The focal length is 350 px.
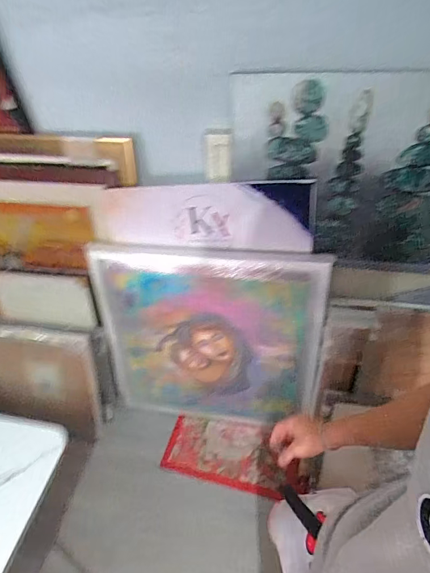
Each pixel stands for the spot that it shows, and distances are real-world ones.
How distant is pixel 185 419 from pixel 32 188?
102.6 centimetres

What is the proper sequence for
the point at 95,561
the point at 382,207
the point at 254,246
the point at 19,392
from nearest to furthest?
the point at 382,207 → the point at 254,246 → the point at 95,561 → the point at 19,392

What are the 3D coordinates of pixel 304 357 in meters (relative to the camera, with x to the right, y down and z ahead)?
(0.295, 0.234, 1.146)

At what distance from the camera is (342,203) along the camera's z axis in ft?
2.97

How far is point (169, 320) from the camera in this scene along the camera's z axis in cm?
116.0

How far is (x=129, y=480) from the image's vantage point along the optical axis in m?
1.28

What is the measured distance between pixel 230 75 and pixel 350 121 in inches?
11.35

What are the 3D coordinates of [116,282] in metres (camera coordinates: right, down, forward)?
(-0.317, -0.014, 1.126)

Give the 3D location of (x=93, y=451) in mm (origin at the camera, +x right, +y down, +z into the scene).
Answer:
(-473, 643, 1358)

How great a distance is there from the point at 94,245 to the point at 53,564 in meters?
1.02

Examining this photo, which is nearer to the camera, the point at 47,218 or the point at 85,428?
the point at 47,218

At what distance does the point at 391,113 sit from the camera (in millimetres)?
778

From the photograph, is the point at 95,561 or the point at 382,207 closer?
the point at 382,207

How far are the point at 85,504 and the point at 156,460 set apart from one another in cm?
28.8

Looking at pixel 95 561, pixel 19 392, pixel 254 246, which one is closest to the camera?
pixel 254 246

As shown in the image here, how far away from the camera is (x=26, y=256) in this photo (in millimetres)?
1254

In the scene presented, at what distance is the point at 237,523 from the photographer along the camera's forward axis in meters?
1.19

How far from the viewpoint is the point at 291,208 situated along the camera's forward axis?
92.5 cm

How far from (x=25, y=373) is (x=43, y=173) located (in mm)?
730

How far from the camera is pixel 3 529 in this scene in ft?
2.09

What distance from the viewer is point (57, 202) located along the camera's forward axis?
1.07 meters

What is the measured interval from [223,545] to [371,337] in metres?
0.86

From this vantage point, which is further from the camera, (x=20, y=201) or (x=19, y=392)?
(x=19, y=392)
